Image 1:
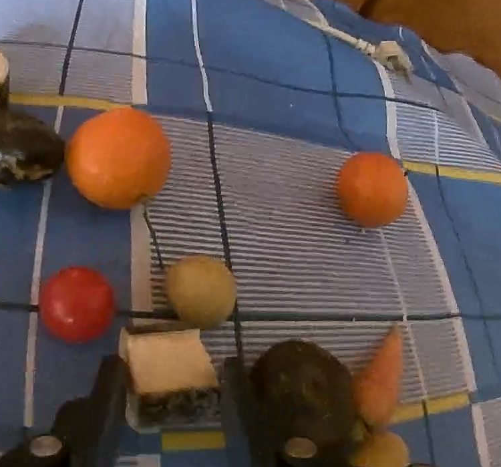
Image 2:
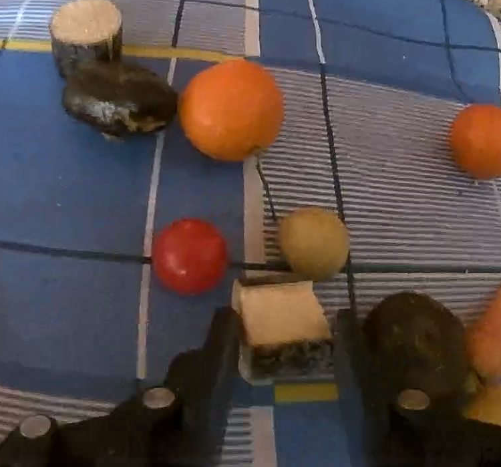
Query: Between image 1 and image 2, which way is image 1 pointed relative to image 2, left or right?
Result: right
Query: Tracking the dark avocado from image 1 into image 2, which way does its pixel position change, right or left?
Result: right
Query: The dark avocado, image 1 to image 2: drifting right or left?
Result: right
